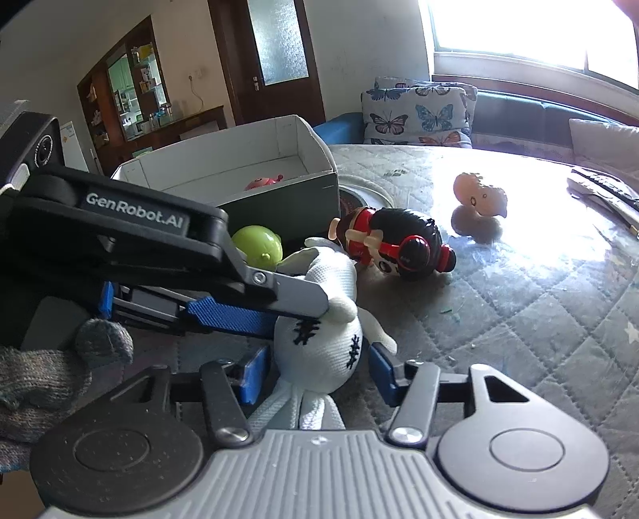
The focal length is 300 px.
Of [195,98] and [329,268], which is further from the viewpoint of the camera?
[195,98]

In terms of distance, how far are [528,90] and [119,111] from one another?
4986 mm

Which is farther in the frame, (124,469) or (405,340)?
(405,340)

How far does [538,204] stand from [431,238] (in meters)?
0.234

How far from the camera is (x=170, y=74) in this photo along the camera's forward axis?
2141mm

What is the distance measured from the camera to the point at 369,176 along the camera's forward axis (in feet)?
1.358

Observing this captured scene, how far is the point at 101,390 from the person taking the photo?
17.9 cm

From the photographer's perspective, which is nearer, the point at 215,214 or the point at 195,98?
the point at 215,214

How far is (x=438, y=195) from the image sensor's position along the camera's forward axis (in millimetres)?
339

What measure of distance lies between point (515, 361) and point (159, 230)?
7.76 inches

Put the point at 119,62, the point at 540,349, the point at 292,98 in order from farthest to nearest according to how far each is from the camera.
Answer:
1. the point at 119,62
2. the point at 292,98
3. the point at 540,349

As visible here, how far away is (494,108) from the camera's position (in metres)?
1.303

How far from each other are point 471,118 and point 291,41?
1.686m

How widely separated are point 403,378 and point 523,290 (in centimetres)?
16.7

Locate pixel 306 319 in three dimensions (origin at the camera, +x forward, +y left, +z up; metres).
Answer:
(0.142, 0.007, -0.021)

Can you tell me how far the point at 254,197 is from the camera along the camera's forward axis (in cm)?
25.5

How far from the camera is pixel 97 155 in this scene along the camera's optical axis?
3479mm

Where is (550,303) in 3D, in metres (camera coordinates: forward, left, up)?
(0.177, -0.177, -0.020)

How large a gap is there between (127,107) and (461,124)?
4.622m

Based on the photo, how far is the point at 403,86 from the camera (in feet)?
4.714

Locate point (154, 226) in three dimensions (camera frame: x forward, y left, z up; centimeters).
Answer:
(8.2, 5.2, 1.6)

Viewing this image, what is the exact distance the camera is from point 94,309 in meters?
0.104

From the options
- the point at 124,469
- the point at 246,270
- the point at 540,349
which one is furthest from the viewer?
the point at 540,349
